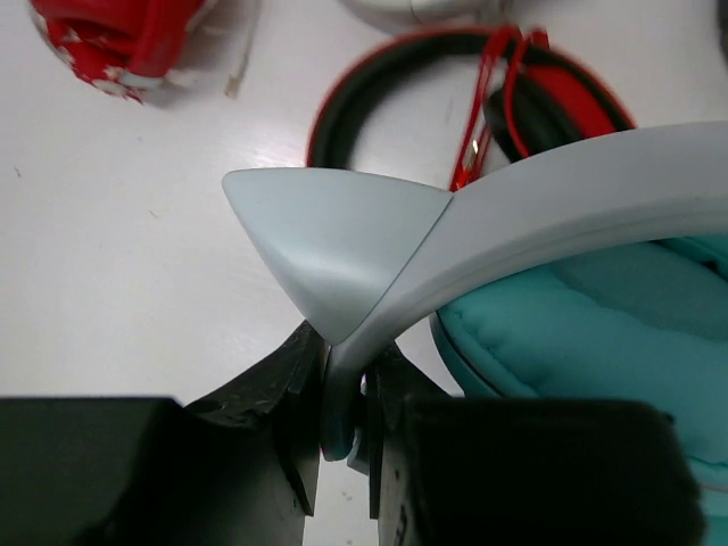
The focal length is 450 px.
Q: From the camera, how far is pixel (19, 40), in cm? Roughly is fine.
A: 35 cm.
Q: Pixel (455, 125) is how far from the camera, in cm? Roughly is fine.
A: 30 cm.
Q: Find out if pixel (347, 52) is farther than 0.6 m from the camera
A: No.
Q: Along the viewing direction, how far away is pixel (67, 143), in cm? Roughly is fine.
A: 35 cm.
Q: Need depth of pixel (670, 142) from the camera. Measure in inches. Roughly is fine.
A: 3 in.
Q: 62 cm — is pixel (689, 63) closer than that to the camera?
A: Yes.
